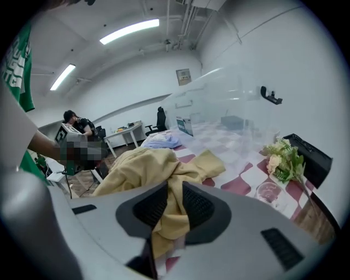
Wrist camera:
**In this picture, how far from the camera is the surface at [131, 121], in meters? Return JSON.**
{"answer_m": 2.801}

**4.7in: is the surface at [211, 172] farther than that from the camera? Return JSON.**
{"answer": true}

